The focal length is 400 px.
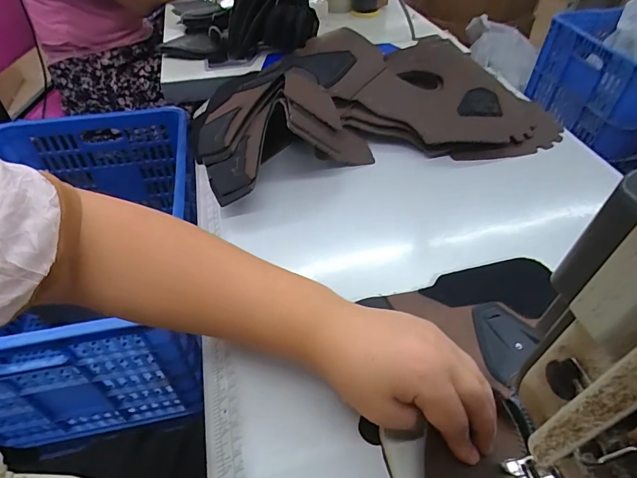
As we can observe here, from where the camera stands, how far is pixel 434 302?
1.173ft

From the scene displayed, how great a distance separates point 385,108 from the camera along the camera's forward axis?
53.2cm

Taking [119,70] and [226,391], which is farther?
[119,70]

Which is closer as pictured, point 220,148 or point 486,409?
point 486,409

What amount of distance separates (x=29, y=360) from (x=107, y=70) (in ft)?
2.312

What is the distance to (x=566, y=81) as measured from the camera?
1.132 metres

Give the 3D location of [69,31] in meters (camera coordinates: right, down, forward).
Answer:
(-0.566, -0.471, 0.910)

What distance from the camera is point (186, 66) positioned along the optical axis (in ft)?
2.200

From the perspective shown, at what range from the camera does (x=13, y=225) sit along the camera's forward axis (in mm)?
232

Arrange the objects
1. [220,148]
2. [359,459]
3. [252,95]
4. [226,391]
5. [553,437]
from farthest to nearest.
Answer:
[252,95], [220,148], [226,391], [359,459], [553,437]

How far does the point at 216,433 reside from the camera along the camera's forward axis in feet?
0.996

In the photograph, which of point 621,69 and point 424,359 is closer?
point 424,359

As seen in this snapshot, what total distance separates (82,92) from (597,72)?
1.312 meters

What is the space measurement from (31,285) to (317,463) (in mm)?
216

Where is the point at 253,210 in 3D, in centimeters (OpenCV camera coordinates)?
(-7.2, -3.2, 44.5)

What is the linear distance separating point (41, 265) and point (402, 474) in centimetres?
26.9

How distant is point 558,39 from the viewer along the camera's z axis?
3.715ft

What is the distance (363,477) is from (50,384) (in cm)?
52.6

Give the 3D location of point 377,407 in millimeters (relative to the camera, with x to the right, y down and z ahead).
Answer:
(38, 107, 256)

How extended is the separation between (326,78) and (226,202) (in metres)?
0.259

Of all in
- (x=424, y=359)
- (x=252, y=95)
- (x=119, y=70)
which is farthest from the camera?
(x=119, y=70)

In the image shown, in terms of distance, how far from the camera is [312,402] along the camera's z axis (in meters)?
0.299

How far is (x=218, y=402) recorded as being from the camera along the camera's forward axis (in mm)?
317
